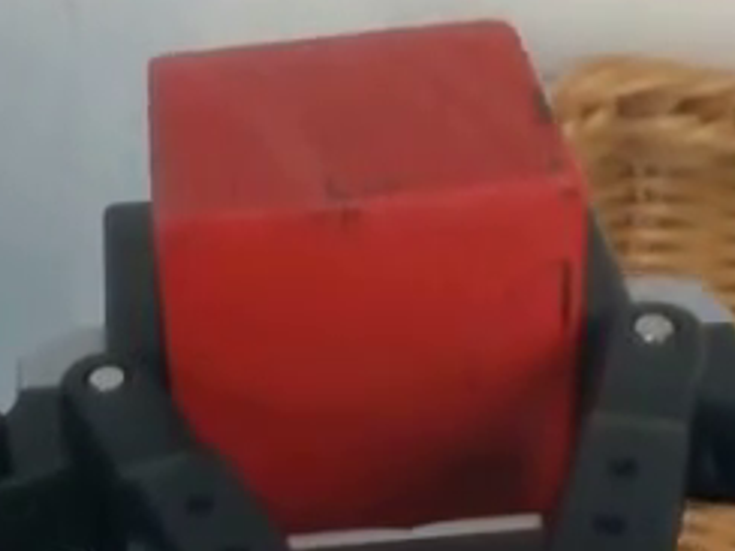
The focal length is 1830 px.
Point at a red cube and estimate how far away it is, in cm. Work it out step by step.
Pixel: (365, 254)
Edges: (162, 300), (585, 261)
Size in pixels = sqrt((585 - 162)**2 + (300 - 261)**2) = 425 px
Physical size ~ 4.2 cm
Depth = focal length * physical size / size in pixels = 1830 * 4.2 / 425 = 18.1 cm
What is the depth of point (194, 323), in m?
0.183
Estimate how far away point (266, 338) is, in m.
0.184
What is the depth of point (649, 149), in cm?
38.4
